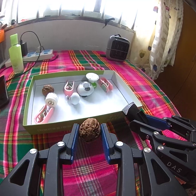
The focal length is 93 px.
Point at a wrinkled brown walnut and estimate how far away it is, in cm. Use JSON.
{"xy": [89, 130], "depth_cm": 10.0}
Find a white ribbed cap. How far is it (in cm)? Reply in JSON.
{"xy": [51, 99], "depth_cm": 17.4}
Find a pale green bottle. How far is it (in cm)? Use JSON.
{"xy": [16, 56], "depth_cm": 21.7}
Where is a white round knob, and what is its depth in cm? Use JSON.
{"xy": [75, 98], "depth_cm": 19.2}
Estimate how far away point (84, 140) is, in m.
0.104
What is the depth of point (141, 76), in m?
0.377
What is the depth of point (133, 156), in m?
0.060
